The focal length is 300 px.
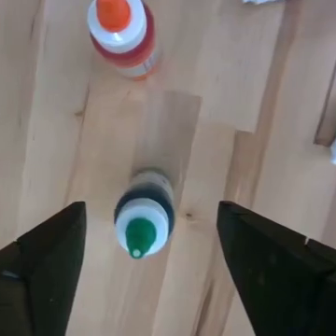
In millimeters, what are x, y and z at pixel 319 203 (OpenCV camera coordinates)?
(115, 28, 249)

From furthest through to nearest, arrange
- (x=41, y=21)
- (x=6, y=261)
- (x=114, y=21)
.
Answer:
(x=41, y=21) → (x=114, y=21) → (x=6, y=261)

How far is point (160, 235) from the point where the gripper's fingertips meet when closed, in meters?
0.047

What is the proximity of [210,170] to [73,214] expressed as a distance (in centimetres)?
16.7

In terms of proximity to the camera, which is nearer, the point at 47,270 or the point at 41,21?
the point at 47,270

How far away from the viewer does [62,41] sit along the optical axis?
9.01 inches

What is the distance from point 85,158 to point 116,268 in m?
0.098

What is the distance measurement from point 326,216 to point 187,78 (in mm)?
152

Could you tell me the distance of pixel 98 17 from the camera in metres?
0.130

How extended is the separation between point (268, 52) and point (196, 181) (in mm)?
109

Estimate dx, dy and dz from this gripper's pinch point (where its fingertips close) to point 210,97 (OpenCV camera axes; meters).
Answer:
(0.035, -0.071, 0.127)

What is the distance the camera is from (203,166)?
244 millimetres

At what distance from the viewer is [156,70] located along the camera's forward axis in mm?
233

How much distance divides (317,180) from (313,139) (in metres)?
0.032

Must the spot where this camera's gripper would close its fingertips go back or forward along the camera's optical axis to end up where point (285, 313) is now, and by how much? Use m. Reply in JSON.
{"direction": "back", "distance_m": 0.033}

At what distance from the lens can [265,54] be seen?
23.2 centimetres

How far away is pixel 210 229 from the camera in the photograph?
252mm

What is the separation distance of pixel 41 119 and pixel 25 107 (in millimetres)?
17

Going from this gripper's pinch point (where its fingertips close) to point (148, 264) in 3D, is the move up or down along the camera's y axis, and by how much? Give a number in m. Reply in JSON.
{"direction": "down", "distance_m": 0.063}

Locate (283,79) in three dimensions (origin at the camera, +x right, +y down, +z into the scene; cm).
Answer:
(8.4, -6.5, 23.5)

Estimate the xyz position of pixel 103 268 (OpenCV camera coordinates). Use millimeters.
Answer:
(-55, 86, 257)

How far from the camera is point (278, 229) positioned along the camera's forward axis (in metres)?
0.088

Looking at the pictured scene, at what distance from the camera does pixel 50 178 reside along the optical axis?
245 mm

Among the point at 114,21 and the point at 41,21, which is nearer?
the point at 114,21

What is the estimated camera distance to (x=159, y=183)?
20.3cm

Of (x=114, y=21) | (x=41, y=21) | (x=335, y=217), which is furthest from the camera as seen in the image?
(x=335, y=217)
